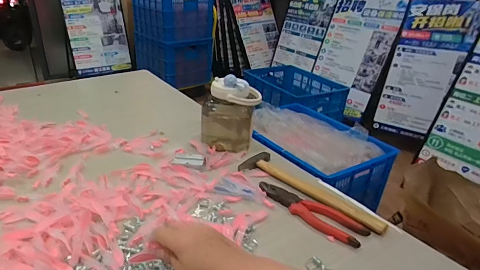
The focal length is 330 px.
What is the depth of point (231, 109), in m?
0.690
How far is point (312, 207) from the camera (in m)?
0.543
